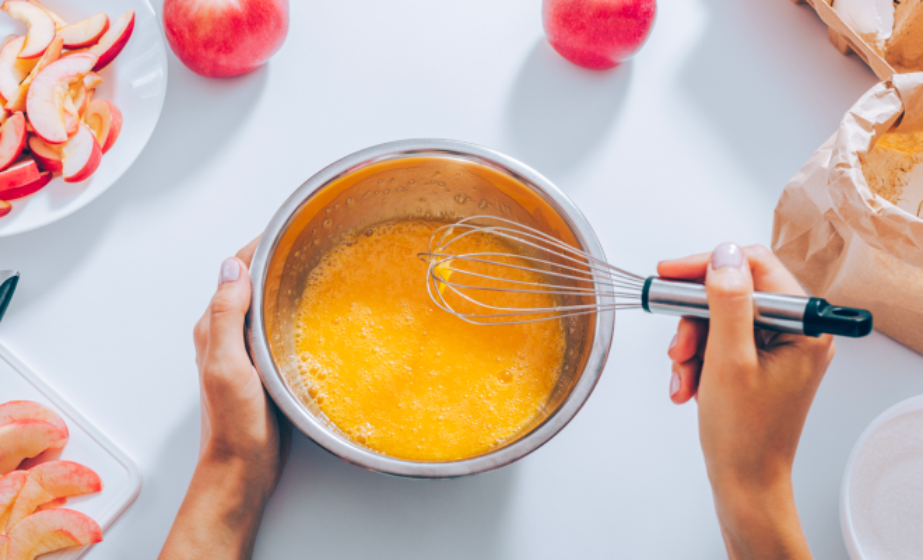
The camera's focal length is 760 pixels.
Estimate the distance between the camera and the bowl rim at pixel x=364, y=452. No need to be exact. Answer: About 393 mm.
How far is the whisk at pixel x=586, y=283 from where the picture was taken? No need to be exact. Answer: About 449 mm.
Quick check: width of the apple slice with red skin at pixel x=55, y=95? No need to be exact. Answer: About 24 mm.
